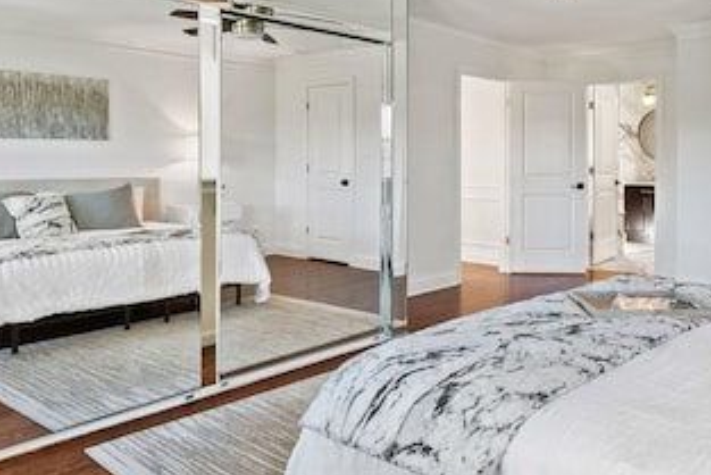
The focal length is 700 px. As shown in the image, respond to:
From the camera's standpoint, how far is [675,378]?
1.84 metres

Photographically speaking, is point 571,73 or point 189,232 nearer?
point 189,232

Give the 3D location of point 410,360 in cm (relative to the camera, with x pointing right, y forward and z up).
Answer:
(17, 209, -35)

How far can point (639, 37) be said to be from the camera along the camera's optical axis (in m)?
6.19

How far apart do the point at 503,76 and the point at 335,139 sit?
2.98 meters

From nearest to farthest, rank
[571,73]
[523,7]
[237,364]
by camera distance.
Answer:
[237,364] < [523,7] < [571,73]

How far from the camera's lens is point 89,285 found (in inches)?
145

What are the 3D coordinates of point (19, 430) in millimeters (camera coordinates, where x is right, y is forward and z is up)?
(-1333, 3270, -758)

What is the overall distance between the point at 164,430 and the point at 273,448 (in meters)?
0.55

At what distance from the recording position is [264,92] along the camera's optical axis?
3.90m

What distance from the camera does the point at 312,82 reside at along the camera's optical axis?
13.7ft

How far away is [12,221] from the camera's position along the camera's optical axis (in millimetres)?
3354

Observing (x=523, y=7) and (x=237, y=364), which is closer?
(x=237, y=364)

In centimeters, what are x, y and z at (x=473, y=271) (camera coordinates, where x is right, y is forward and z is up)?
(122, 713, -33)

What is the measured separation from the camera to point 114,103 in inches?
137

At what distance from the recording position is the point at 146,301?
3.77 metres

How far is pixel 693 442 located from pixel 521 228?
18.5 feet

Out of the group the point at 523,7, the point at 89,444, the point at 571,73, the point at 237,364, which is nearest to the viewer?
the point at 89,444

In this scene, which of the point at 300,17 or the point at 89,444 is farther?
the point at 300,17

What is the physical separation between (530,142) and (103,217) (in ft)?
14.9

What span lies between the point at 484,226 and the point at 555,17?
9.13 ft

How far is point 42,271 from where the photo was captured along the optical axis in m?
3.52

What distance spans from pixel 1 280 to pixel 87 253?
1.18 feet
